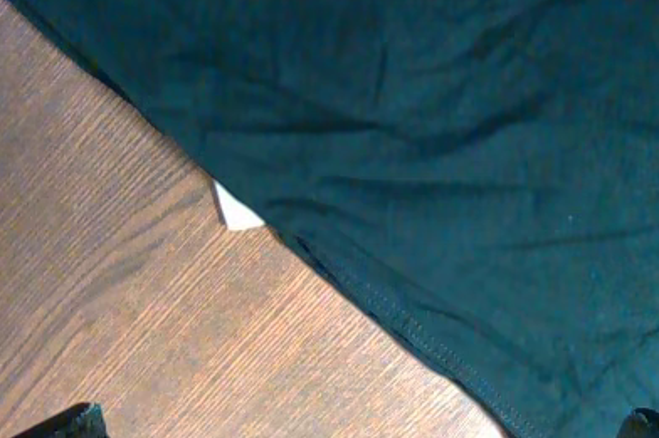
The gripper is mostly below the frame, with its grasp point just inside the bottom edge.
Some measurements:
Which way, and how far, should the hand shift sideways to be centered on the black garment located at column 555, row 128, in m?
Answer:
right by 0.107
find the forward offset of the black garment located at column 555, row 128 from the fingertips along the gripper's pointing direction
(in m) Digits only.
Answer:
0.232
